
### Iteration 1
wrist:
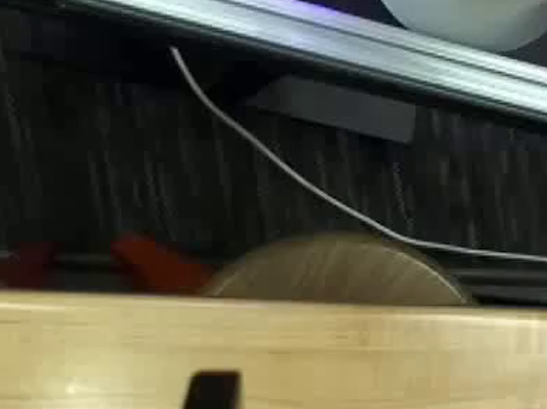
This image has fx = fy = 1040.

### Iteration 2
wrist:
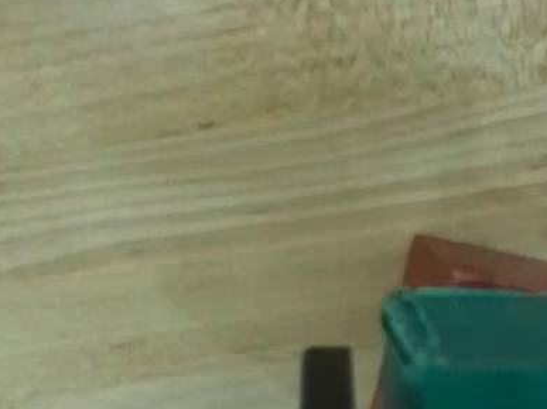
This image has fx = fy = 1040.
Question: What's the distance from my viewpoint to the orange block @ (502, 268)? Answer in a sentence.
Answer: The image puts the orange block @ (502, 268) at a depth of 0.22 m.

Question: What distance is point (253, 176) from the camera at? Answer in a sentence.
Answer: Point (253, 176) has a depth from the camera of 0.22 m.

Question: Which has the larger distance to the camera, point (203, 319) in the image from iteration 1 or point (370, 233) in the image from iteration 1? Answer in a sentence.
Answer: Between point (203, 319) in the image from iteration 1 and point (370, 233) in the image from iteration 1, the greater distance from the camera belongs to point (370, 233) in the image from iteration 1.

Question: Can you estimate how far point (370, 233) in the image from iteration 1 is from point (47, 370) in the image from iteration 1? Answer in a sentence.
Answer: The distance from point (47, 370) in the image from iteration 1 to point (370, 233) in the image from iteration 1 is 1.19 m.

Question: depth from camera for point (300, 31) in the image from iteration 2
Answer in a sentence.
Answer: The z-distance from the camera to point (300, 31) in the image from iteration 2 is 0.22 m.

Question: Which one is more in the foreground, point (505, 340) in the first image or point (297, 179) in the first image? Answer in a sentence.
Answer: In the comparison between point (505, 340) in the first image and point (297, 179) in the first image, the closer to the camera is point (505, 340) in the first image.

